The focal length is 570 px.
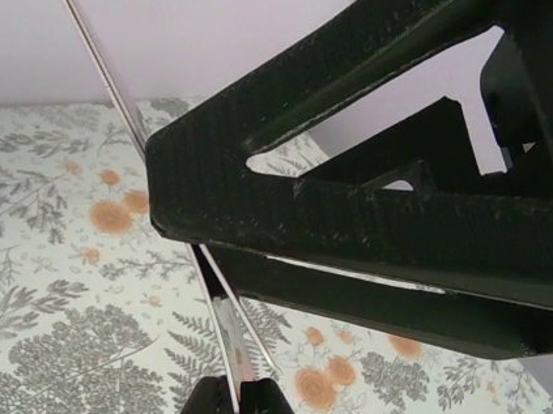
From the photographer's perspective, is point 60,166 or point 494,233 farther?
point 60,166

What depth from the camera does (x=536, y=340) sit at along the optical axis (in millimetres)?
139

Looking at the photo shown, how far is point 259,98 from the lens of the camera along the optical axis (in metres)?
0.08

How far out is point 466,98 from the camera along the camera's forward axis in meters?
0.74

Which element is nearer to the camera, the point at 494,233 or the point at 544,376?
the point at 494,233

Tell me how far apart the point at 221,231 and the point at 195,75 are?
651mm

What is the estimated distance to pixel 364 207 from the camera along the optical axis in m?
0.08

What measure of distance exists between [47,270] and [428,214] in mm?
419

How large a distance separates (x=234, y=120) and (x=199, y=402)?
41 millimetres

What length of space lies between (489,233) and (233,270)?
0.251ft

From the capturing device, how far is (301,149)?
77.8 cm

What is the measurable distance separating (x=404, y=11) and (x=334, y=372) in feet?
1.56

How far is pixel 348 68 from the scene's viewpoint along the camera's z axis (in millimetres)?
81

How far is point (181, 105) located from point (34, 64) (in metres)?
0.21

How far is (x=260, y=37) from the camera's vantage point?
0.72 meters

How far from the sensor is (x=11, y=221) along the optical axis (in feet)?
1.48

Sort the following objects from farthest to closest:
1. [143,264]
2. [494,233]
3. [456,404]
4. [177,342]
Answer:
[456,404], [143,264], [177,342], [494,233]

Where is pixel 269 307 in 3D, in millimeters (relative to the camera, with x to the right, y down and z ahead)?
(-8, 95, 536)

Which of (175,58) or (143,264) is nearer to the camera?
(143,264)

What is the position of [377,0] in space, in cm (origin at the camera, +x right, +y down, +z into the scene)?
(1.4, -3.0, 8.2)

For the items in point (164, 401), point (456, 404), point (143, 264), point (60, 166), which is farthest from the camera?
point (456, 404)

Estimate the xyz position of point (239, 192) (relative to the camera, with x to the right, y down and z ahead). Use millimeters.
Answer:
(-5, -2, 81)

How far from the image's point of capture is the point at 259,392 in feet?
0.28
